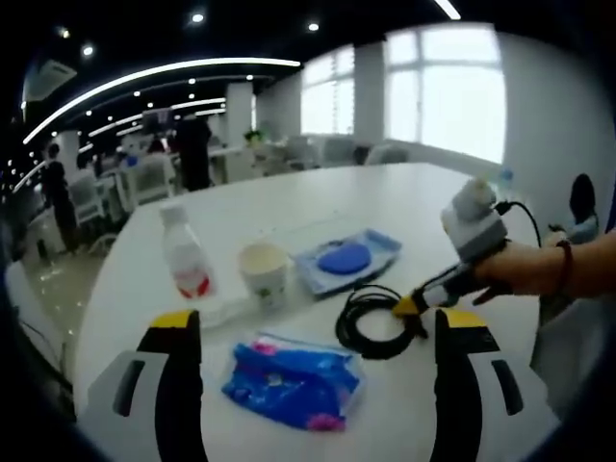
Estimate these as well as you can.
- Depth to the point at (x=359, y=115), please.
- 2.87 m, roughly.
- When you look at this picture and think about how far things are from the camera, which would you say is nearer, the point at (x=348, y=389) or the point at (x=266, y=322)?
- The point at (x=348, y=389) is the nearer one.
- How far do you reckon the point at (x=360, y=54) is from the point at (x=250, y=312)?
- Close to 3.64 m.
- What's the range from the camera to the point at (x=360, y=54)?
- Around 2.36 m.
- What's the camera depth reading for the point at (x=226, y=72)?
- Approximately 3.53 m.
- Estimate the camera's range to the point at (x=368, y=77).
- 2.46 m.
